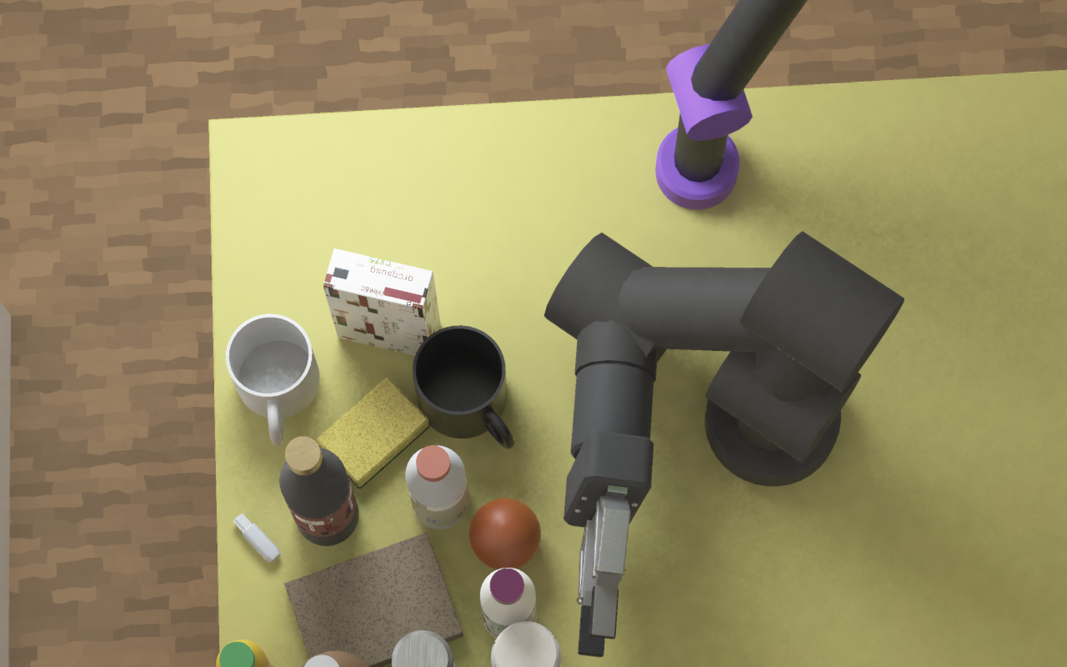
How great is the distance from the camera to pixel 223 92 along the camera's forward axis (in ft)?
9.855

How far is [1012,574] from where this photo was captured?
7.208 ft

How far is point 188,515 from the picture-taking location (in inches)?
111.79

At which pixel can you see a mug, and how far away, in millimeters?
[463,383], 2252 millimeters

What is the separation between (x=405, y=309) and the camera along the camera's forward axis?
6.978 feet

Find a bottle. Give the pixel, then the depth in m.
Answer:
(318, 493), 2.055 m

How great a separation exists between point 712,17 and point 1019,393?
0.938m

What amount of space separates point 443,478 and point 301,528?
0.161 metres

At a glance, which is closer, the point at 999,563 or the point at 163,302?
the point at 999,563

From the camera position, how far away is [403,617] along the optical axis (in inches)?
85.29

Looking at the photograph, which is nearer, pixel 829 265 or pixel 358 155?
pixel 829 265

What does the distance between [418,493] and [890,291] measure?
457 mm

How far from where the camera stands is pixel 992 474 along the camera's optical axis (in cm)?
222.6

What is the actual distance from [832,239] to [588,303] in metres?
0.297

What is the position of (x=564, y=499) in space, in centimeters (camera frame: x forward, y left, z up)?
(222.1, -2.9, -15.7)

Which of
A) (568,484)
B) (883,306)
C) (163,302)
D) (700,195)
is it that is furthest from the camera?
(163,302)

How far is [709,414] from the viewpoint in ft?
7.251

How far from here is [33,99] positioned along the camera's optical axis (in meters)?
3.003

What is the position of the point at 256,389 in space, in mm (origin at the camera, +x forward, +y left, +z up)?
(2251, 264, -54)
